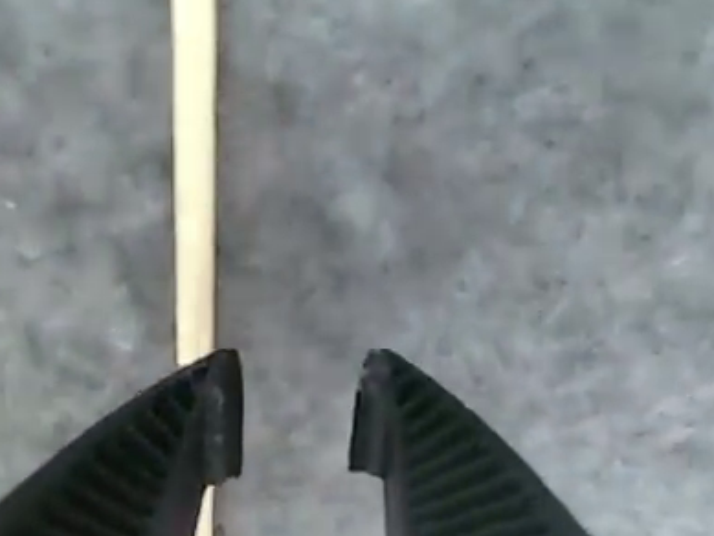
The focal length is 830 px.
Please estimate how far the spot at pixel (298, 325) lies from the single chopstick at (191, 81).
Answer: ~0.042 m
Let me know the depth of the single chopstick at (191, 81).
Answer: ~0.117 m
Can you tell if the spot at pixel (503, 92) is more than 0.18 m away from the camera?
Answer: nope
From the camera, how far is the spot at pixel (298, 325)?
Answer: ~0.134 m
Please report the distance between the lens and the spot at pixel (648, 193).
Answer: ~0.132 m
